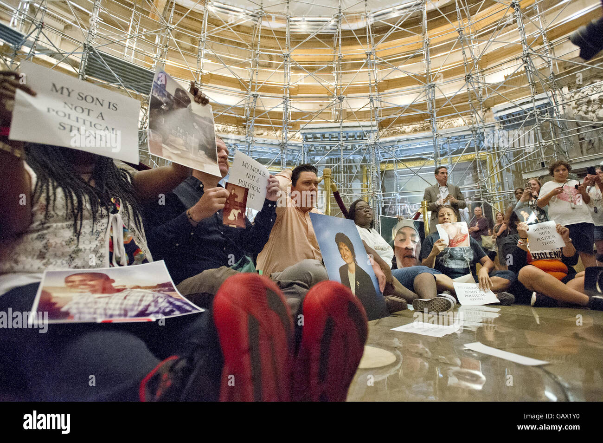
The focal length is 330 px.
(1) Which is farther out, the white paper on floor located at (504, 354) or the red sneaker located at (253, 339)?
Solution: The white paper on floor
